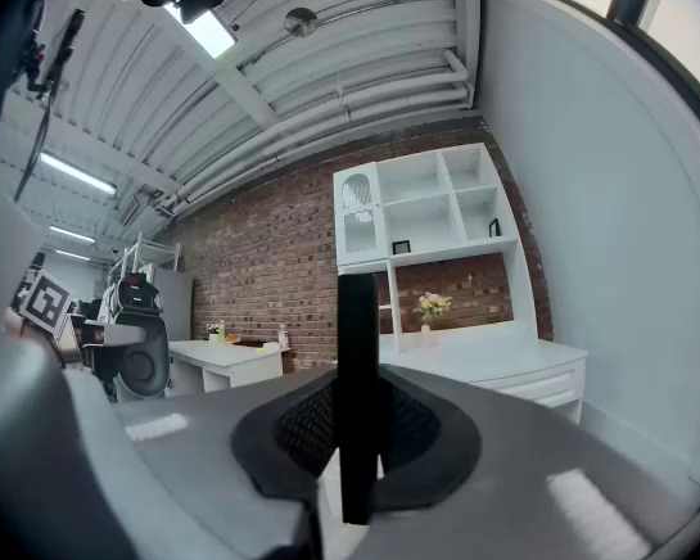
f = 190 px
Which is nearer to us in this shot, pixel (472, 375) or pixel (194, 156)? Answer: When pixel (472, 375) and pixel (194, 156) are compared by distance to the camera, the closer is pixel (472, 375).
Pixel (194, 156) from pixel (445, 283), distance in feet? No need to be exact. Answer: Taking depth into account, pixel (194, 156) and pixel (445, 283) are 10 ft apart.
Tell me the distance from the viewpoint to pixel (238, 287). Answer in feet. No need to be exact. Answer: From where the picture was taken, pixel (238, 287) is about 6 ft away.
is the camera less than 10 ft away from pixel (288, 176)
(Y/N) Answer: Y.
How far from pixel (452, 343) is pixel (238, 287) in feet? No need to be exact. Answer: The distance separating pixel (238, 287) and pixel (452, 343) is roughly 6 ft.
